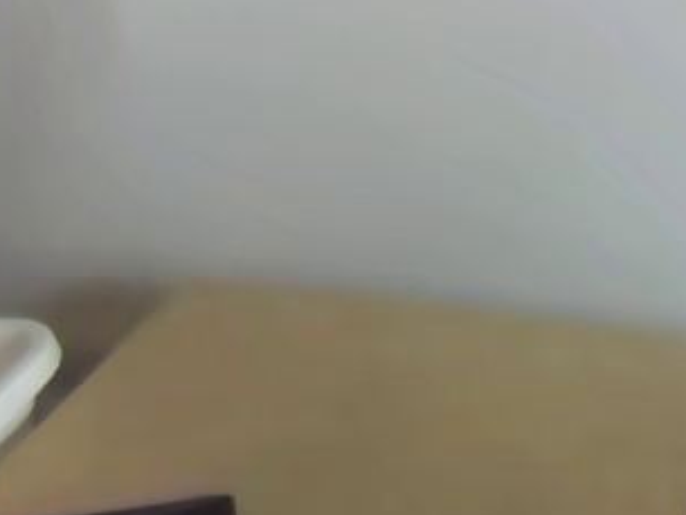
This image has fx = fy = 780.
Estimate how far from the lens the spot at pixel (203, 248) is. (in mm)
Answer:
746 mm
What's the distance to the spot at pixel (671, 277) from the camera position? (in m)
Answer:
0.625 m
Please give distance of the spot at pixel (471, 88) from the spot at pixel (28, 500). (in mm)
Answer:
453 mm
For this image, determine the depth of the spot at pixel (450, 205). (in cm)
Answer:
66.0 cm
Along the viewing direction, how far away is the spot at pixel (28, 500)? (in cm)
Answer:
35.0 cm
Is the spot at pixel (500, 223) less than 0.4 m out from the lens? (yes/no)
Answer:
No
